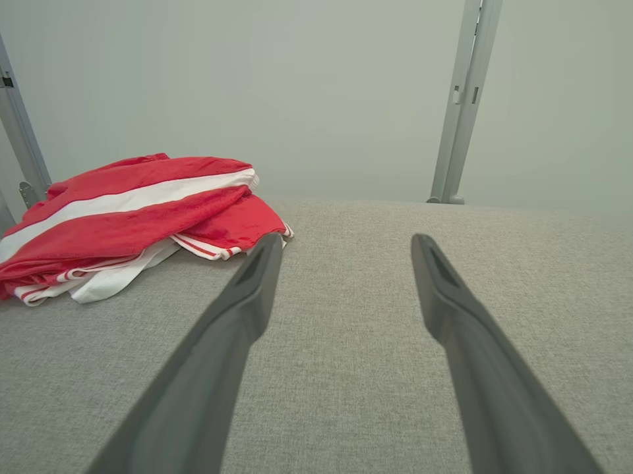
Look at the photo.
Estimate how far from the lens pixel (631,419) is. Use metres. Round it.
Roughly 0.18 metres.
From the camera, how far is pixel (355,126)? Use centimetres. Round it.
63 centimetres or so.
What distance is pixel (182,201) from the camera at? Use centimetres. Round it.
About 31 centimetres from the camera.
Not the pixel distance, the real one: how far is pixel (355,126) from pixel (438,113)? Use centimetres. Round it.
16 centimetres
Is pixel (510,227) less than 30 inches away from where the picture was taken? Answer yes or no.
Yes.
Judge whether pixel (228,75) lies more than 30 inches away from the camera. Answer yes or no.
No.
